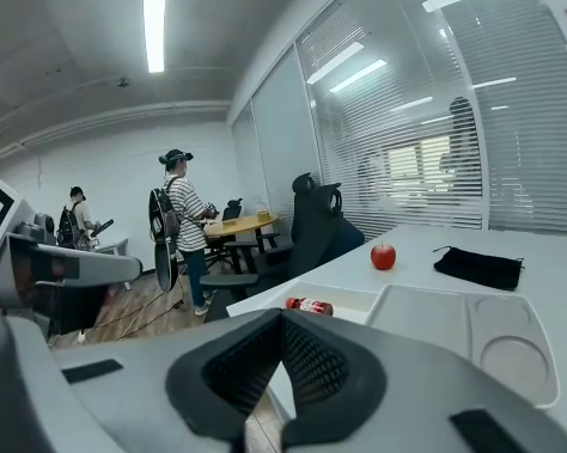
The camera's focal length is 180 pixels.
Q1. how far apart the surface at (236, 110) and the surface at (205, 208)
Options: 197 centimetres | 117 centimetres
A1. 197 centimetres

Q2. Please tell me whether the surface at (434, 291) or the surface at (147, 92) is farther from the camera.
Options: the surface at (147, 92) | the surface at (434, 291)
A2. the surface at (147, 92)

Q3. Does the camera see the surface at (205, 208) at a greater distance than the surface at (122, 182)?
Options: Yes | No
A3. No

Q4. More than 500 centimetres between the camera and the surface at (236, 110)?
Options: Yes | No
A4. No

Q5. What's the distance to the surface at (136, 195) from the camera position?
Options: 237 centimetres | 166 centimetres | 339 centimetres | 117 centimetres
A5. 237 centimetres

Q6. How far back from the lens is the surface at (208, 256)?
Options: 519 centimetres | 160 centimetres | 89 centimetres | 288 centimetres
A6. 288 centimetres

